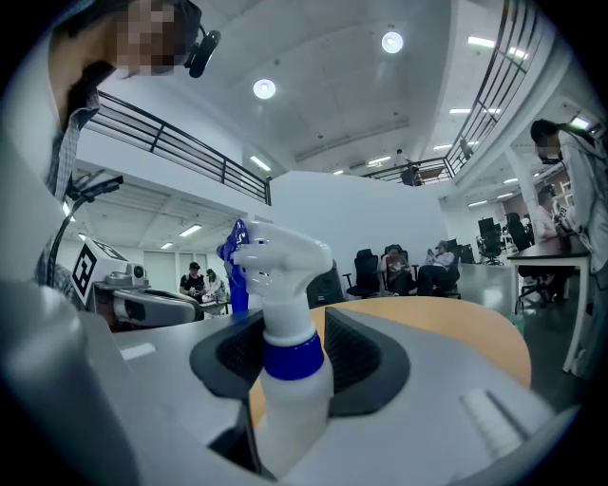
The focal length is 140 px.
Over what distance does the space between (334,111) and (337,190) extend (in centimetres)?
194.6

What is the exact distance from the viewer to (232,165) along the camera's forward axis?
2696 millimetres

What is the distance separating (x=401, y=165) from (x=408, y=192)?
1.416 meters

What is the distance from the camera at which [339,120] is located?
9.110 ft

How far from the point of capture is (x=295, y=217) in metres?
2.921

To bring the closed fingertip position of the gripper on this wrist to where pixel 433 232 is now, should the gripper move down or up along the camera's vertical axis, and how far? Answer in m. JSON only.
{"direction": "up", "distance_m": 0.178}

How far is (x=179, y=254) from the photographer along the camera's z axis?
4.186 m

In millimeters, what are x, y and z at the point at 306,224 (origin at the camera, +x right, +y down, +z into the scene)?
(31, -303, 2801)

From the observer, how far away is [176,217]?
8.827ft

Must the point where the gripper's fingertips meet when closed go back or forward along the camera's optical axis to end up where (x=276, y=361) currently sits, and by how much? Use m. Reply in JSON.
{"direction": "back", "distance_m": 0.037}

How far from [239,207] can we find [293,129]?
2280 millimetres

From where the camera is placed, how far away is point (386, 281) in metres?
1.904

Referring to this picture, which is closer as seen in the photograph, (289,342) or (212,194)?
(289,342)

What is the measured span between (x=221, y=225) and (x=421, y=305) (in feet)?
13.270

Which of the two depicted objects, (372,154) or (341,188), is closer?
(341,188)

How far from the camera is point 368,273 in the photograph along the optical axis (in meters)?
2.159

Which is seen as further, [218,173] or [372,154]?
[372,154]

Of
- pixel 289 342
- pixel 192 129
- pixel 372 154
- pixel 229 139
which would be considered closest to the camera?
pixel 289 342

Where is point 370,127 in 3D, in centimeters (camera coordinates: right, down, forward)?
(167.9, -289.5, 295.3)

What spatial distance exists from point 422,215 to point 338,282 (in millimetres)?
1789

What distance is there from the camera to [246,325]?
0.222 ft

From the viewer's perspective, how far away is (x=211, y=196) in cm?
223.4

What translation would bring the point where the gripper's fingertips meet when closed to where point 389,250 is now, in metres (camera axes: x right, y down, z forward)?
(1.322, 0.108, 1.947)

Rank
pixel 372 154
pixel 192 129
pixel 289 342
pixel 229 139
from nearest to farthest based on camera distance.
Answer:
pixel 289 342 → pixel 192 129 → pixel 229 139 → pixel 372 154

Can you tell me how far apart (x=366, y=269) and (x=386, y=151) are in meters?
3.882

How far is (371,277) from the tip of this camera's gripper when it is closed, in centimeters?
233.9

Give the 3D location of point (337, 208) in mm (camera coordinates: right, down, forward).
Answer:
(613, -588, 2603)
